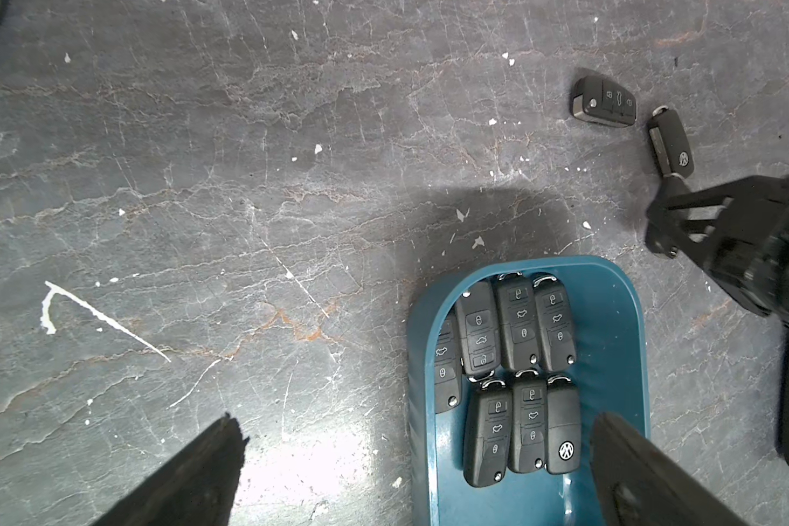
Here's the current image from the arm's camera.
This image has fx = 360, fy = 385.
Width across the fob near (487, 428), please. Round it.
About 0.03 m
Along the viewing direction, how far away is the dark teal storage box? Round it.
About 0.29 m
